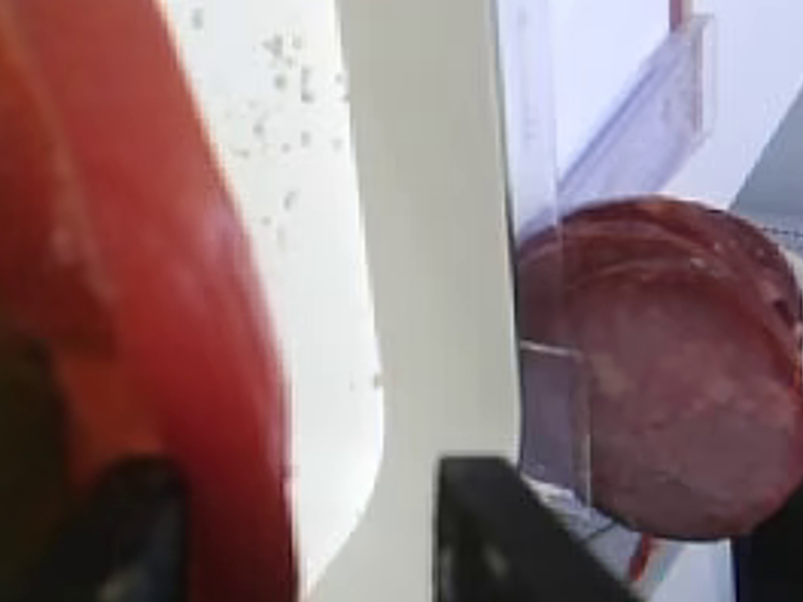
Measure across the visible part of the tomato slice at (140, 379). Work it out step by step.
Real size ≈ 1.6 cm
Edge pixels: (68, 402), (272, 339)
Apparent size = √((272 - 68)² + (402 - 339)²) = 214 px
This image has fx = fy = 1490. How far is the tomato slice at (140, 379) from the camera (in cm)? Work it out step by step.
Distance = focal length · real size / apparent size = 1490 · 1.6 / 214 = 11.1 cm
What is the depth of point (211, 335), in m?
0.106
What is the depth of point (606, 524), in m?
0.304
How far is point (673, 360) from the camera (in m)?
0.272
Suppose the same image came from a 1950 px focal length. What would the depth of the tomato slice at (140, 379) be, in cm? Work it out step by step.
Distance = focal length · real size / apparent size = 1950 · 1.6 / 214 = 14.6 cm
